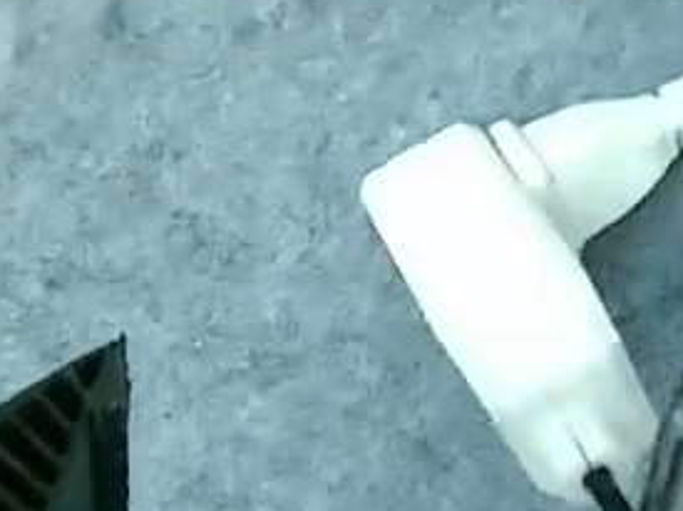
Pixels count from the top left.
point (488,509)/point (363,150) closer to camera - point (363,150)
point (132,199) depth value - 18.4 cm
closer: point (314,475) or point (507,26) - point (507,26)
point (319,70) depth from viewpoint - 17.7 cm
camera depth of point (411,279) - 17.1 cm
line length point (314,475) to point (363,150) - 6.6 cm
